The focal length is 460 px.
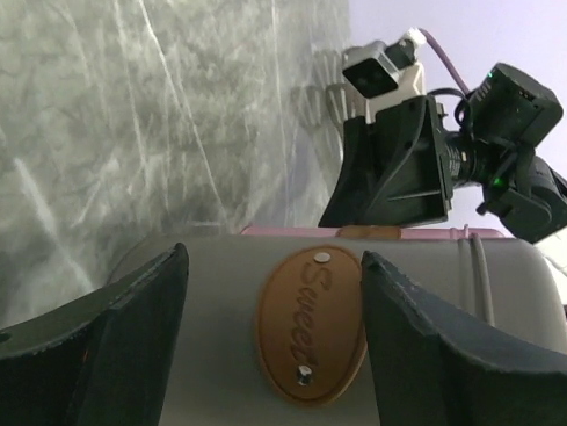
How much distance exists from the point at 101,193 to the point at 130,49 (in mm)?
65

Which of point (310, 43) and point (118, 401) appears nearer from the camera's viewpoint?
point (118, 401)

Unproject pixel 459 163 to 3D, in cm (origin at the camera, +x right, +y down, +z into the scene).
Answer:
(15.7, -4.4, 40.0)

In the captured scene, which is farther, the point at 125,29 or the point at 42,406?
the point at 125,29

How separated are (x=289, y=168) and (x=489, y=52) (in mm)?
485

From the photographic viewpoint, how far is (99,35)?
177mm

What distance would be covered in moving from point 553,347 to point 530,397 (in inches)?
4.26

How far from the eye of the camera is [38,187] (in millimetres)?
151

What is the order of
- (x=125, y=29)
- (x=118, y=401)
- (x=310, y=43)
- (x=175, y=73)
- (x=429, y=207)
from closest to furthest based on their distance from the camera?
(x=118, y=401) < (x=125, y=29) < (x=175, y=73) < (x=429, y=207) < (x=310, y=43)

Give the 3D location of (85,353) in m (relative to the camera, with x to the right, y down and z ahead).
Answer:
(-0.035, 0.025, 0.080)

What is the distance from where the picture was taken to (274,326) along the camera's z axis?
16.2 cm

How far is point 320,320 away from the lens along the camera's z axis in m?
0.158

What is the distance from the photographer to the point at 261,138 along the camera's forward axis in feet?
1.118

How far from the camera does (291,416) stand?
152mm

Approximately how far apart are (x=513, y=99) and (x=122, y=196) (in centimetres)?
33.8

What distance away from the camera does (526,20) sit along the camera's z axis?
66.7 cm

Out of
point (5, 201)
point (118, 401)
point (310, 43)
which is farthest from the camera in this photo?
point (310, 43)

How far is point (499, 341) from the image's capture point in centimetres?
7.5

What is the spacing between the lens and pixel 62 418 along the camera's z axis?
0.072 metres

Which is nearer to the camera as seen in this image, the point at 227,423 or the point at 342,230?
the point at 227,423

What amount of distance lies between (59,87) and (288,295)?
0.110 metres

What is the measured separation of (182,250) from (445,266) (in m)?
0.089

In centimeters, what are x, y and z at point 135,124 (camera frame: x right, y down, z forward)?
(-6.5, -3.9, 19.9)
